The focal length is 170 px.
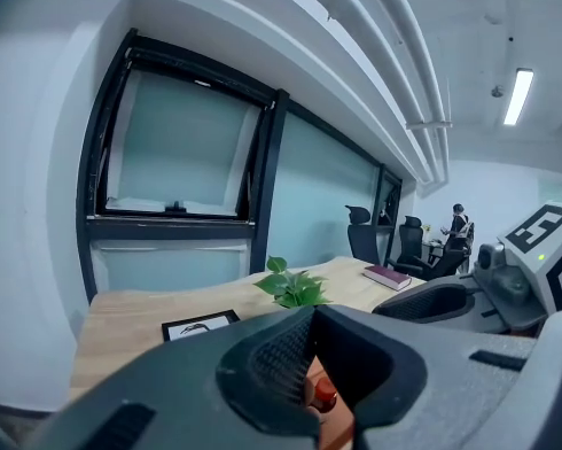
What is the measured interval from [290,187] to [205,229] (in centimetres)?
66.6

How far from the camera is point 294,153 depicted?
1235mm

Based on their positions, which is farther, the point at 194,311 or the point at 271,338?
the point at 194,311

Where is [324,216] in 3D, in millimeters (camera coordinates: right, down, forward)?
(391, -79, 1549)

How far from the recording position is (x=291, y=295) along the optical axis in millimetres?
400

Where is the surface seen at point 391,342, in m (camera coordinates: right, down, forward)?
(0.040, 0.045, 0.050)

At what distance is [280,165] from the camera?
1.190 meters

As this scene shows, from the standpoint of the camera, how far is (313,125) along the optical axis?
1.267m

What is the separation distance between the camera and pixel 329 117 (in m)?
1.193

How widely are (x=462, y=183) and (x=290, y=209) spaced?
3603mm

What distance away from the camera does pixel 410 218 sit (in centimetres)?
221.0

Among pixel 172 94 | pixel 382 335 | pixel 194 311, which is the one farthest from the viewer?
pixel 172 94

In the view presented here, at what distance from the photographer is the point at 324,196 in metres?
1.511

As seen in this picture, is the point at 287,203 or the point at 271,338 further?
the point at 287,203

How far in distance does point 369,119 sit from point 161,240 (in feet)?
5.453

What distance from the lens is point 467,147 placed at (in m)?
2.086

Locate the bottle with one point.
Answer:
(321, 394)

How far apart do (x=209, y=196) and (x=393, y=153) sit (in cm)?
184.5
